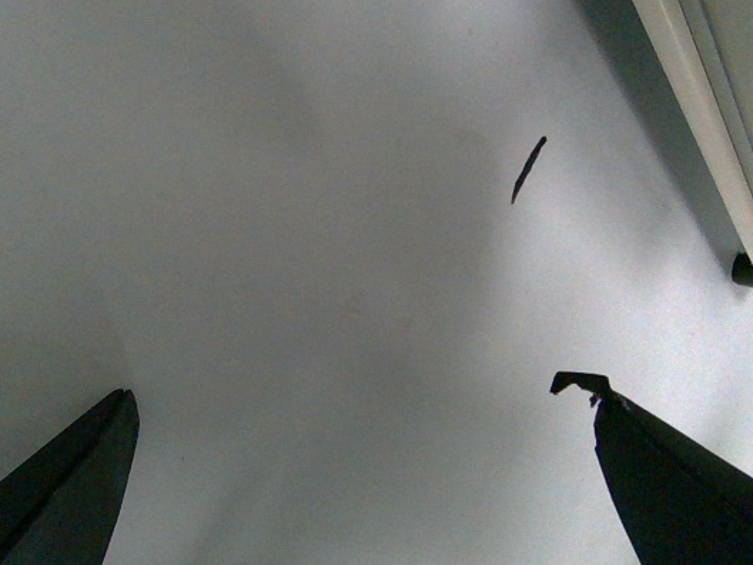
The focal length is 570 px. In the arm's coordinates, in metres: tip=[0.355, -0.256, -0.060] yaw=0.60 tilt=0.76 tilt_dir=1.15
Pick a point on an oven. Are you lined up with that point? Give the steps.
Oven: at (702, 53)
Going straight down, the gripper lands at: (276, 363)
Offset right in the picture ~ 0.104 m
Offset up in the picture ~ 0.073 m
Picture right, in the arm's axes = (cos(yaw), sin(yaw)) = (cos(0.60), sin(0.60)) = (0.825, 0.565)
Picture up, in the arm's axes = (-sin(yaw), cos(yaw)) = (-0.565, 0.825)
Move = offset right * picture right + offset up * picture up = 0.104 * (0.825, 0.565) + 0.073 * (-0.565, 0.825) = (0.045, 0.119) m
New position = tip + move = (0.355, -0.256) + (0.045, 0.119) = (0.400, -0.137) m
Distance to move = sqrt(0.045**2 + 0.119**2) = 0.127 m
Lined up (within 0.02 m)? 0.127 >= 0.02, so no
